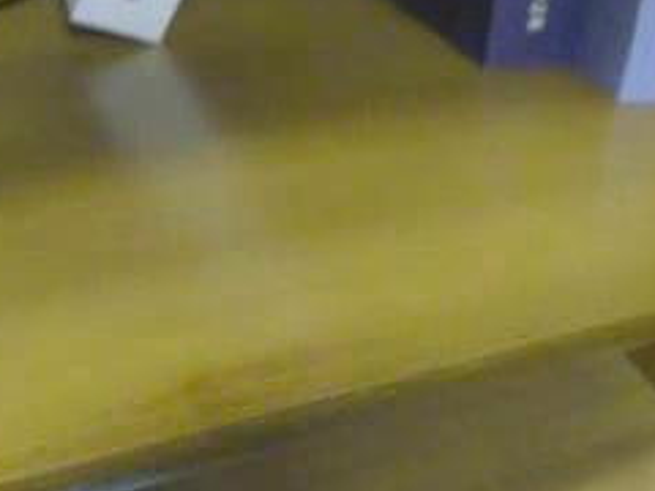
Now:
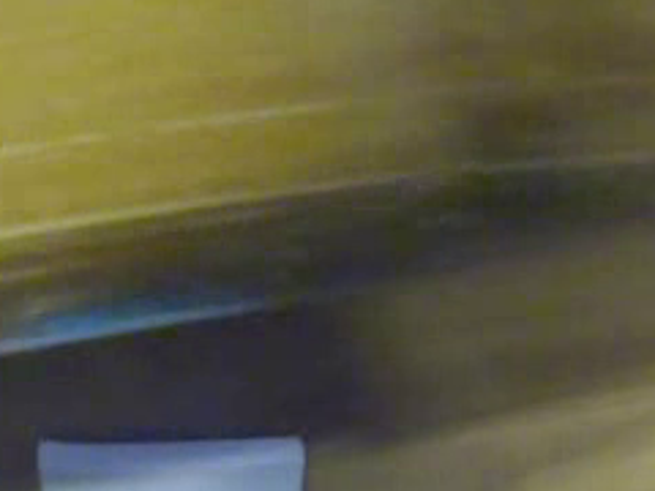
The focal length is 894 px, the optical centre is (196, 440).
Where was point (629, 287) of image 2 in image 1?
[448, 458]
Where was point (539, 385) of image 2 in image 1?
out of view
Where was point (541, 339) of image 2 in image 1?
out of view
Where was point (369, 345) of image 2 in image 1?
out of view
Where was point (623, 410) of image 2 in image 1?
out of view
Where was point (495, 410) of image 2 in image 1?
out of view
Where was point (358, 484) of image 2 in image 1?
out of view
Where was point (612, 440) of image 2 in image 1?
out of view
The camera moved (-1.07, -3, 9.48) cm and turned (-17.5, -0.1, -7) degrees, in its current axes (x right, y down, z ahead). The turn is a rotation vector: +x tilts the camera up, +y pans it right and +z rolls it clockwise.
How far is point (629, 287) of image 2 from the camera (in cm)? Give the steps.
Same point in image 1: (448, 458)
Lens distortion: too large to triangulate
Depth: about 18.6 cm
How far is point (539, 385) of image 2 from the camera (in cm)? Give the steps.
Same point in image 1: out of view, so can't triangulate
Depth: about 17.7 cm
